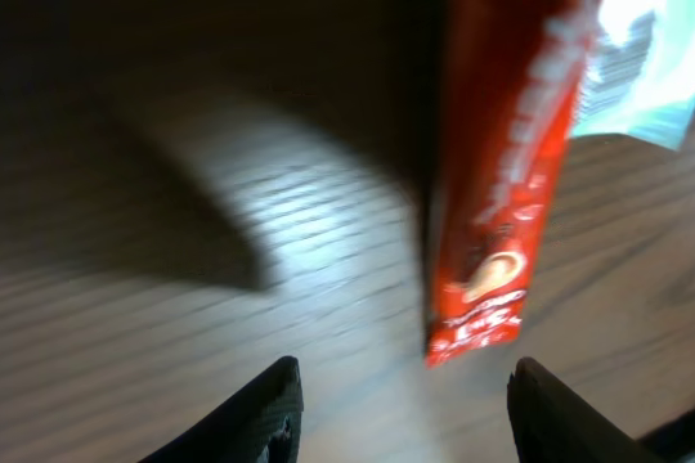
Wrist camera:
### What's the hand-relative offset to the orange packet at <518, 39>? Measure in cm. Digits only. Positive means left and up and forward.
[-2, +7, +1]

